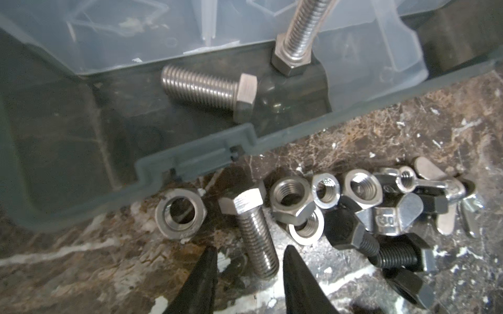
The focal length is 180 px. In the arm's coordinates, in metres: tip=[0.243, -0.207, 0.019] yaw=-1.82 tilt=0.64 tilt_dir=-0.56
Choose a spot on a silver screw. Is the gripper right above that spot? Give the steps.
Silver screw: at (253, 231)
Where the gripper would land: (246, 255)
Offset right in the picture ≈ 0.003 m
Offset up in the picture ≈ 0.014 m
Picture right, in the arm's axes = (cos(yaw), sin(yaw)) = (cos(-1.82), sin(-1.82)) = (-0.247, -0.969)
Picture up, in the arm's axes = (-sin(yaw), cos(yaw)) = (0.969, -0.247)
Move = offset right · picture right + offset up · picture up = 0.003 · (-0.247, -0.969) + 0.014 · (0.969, -0.247) = (0.013, -0.006) m
Goal = tip + move = (0.243, -0.207) + (0.013, -0.006) = (0.256, -0.213) m
Distance to move = √(0.013² + (-0.006)²) = 0.014 m
Lined up (within 0.02 m)? 0.014 < 0.02, so yes
